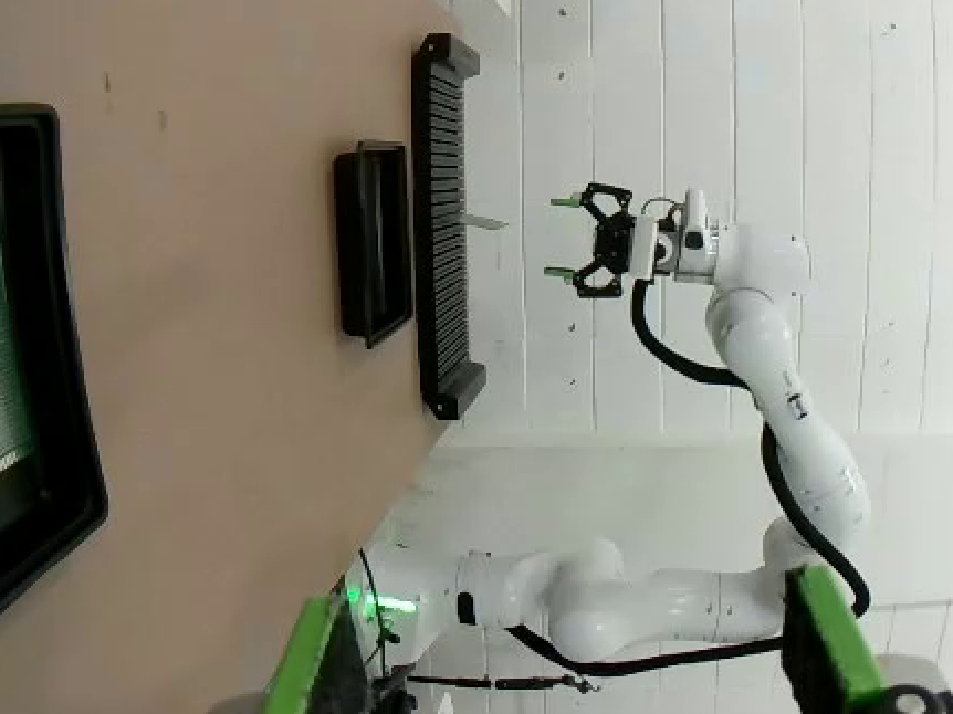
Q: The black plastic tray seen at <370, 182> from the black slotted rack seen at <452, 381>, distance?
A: About 36.1 cm.
